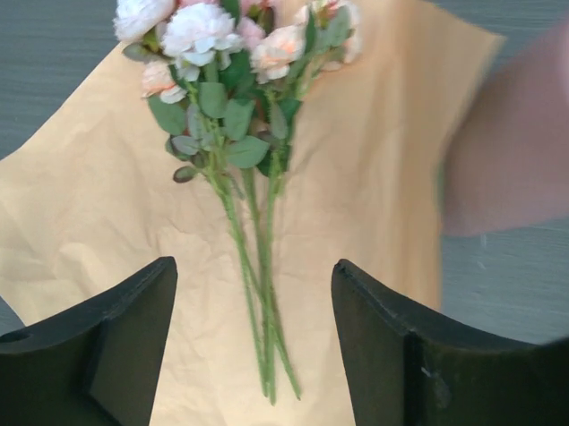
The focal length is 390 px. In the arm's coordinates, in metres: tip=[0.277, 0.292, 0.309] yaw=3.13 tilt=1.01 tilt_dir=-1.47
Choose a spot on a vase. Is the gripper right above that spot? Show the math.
Vase: at (544, 158)
Going straight down, the gripper lands at: (300, 267)
Offset right in the picture ≈ 0.132 m
Offset up in the picture ≈ 0.051 m
Picture right, in the arm's axes = (cos(yaw), sin(yaw)) = (cos(3.13), sin(3.13)) = (-1.000, 0.012)
Picture up, in the arm's axes = (-sin(yaw), cos(yaw)) = (-0.012, -1.000)
Move = offset right × picture right + offset up × picture up = 0.132 × (-1.000, 0.012) + 0.051 × (-0.012, -1.000) = (-0.133, -0.049) m
Goal = tip + move = (0.277, 0.292) + (-0.133, -0.049) = (0.144, 0.243) m
Length of the move = √((-0.133)² + (-0.049)²) = 0.142 m
Lined up (within 0.02 m)? 0.142 ≥ 0.02, so no
